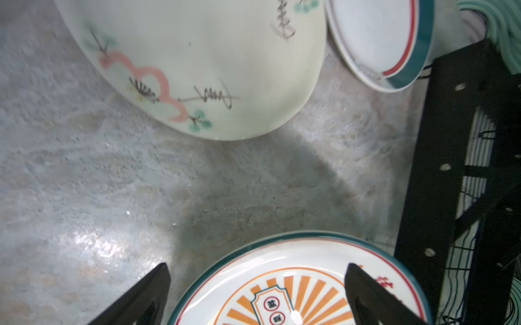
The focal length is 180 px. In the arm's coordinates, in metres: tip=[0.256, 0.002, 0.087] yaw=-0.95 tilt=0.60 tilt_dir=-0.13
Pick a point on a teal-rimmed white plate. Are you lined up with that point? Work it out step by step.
Teal-rimmed white plate: pixel (394, 42)
Going straight down, the gripper lands at: (244, 251)
Offset right in the picture ≈ 0.232 m
Offset up in the picture ≈ 0.198 m
Picture right, in the arm's axes = (cos(yaw), sin(yaw)) = (cos(-0.95), sin(-0.95)) = (0.582, -0.813)
Picture up, in the arm's axes = (-sin(yaw), cos(yaw)) = (0.813, 0.582)
Move = offset right × picture right + offset up × picture up = 0.232 × (0.582, -0.813) + 0.198 × (0.813, 0.582) = (0.296, -0.073) m
Target = tip + move = (0.256, 0.002) + (0.296, -0.073) = (0.552, -0.071) m
Distance to move = √(0.296² + (-0.073)²) = 0.305 m
Lined up (within 0.02 m)? 0.305 ≥ 0.02, so no
